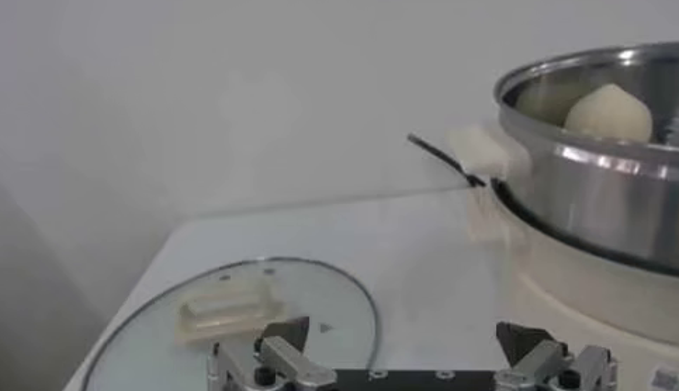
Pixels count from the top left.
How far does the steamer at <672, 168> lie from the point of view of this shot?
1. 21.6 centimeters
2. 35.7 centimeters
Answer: 1
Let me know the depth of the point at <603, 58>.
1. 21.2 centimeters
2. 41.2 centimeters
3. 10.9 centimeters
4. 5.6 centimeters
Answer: 2
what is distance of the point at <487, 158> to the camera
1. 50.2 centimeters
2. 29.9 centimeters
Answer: 2
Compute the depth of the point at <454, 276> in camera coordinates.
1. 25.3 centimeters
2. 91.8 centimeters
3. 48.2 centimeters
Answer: 3
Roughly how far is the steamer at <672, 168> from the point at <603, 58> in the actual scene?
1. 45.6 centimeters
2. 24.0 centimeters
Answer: 2
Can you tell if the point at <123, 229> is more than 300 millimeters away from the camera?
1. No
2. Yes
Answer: 2
